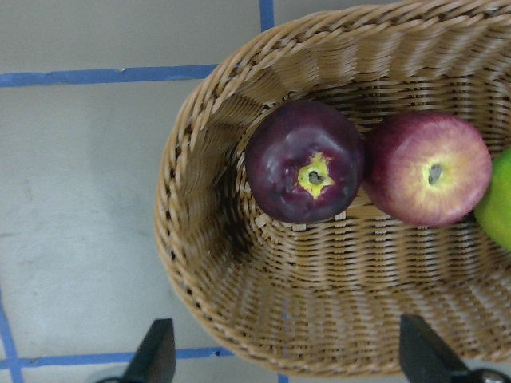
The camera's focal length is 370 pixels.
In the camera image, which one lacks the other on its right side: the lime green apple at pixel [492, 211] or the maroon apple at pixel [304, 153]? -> the lime green apple
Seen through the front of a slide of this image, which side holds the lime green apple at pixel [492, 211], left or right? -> right
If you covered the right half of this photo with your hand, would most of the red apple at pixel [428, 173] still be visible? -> no
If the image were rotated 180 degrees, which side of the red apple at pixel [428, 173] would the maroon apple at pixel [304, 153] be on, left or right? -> right
